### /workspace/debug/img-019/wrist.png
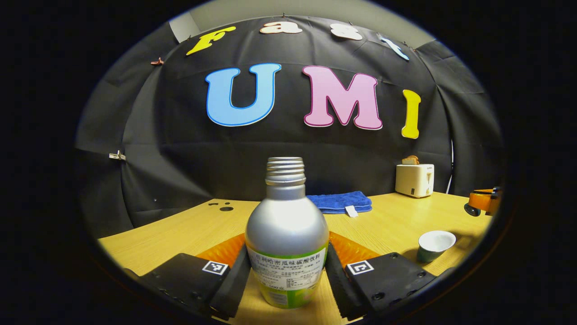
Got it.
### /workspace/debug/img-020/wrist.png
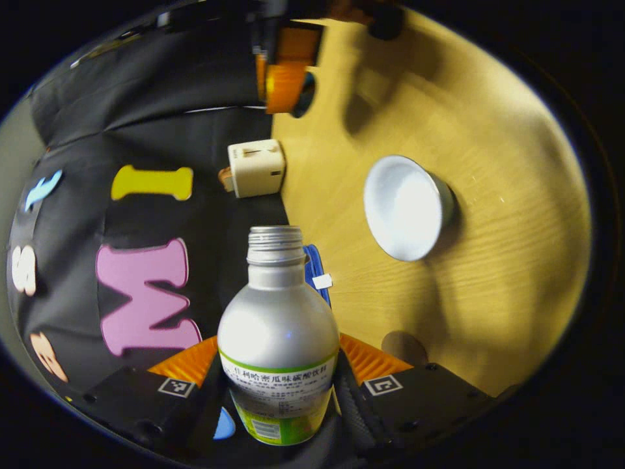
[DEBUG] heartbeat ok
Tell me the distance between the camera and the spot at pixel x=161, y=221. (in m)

0.360 metres

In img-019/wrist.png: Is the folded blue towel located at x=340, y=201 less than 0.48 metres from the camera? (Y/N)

Y

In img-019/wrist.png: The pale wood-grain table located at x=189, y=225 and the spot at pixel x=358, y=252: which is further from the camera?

the pale wood-grain table located at x=189, y=225

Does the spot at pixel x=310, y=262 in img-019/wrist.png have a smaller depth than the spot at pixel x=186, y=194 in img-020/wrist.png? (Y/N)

Y

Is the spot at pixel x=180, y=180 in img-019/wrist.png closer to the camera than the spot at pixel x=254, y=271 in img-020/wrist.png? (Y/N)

N

